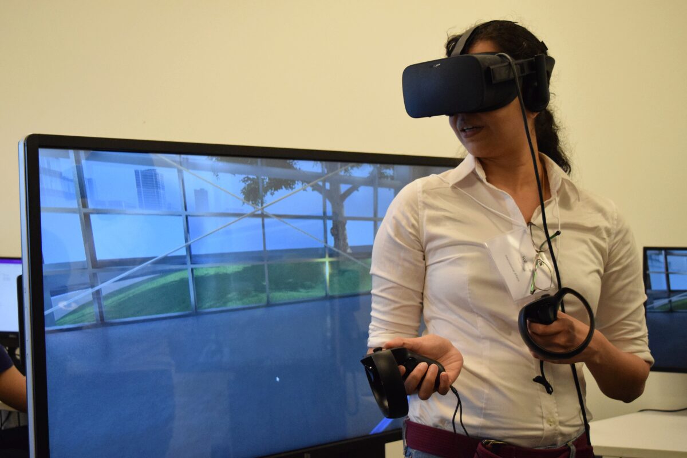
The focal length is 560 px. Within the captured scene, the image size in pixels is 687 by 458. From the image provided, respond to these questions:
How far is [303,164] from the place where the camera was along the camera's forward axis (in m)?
1.52

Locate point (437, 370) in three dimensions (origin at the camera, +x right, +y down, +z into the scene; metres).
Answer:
(0.13, 0.19, 0.76)

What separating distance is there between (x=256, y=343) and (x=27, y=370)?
0.52m

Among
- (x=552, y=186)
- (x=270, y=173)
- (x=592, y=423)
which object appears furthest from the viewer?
(x=592, y=423)

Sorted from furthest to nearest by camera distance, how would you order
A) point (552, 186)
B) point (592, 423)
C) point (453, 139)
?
point (453, 139) > point (592, 423) > point (552, 186)

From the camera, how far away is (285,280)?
1520mm

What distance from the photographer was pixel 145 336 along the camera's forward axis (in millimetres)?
1354

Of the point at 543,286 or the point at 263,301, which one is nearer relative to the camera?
the point at 543,286

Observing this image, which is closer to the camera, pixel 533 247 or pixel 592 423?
pixel 533 247

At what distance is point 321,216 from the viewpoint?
5.14 ft

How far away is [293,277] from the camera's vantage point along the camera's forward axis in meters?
1.53

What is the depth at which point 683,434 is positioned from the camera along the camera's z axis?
5.91 ft

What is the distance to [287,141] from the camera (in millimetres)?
2029

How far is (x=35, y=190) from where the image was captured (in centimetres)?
117

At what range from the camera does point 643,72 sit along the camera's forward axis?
2406mm

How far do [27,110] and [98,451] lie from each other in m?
1.14

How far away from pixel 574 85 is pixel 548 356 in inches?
75.4

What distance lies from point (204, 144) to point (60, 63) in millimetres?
782

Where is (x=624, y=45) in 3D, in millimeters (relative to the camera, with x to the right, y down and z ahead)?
(1192, -779, 2393)

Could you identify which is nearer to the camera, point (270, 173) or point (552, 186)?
point (552, 186)

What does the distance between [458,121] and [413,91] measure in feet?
0.28

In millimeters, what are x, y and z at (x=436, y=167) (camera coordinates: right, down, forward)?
(283, -187, 1715)

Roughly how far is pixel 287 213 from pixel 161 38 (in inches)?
33.0
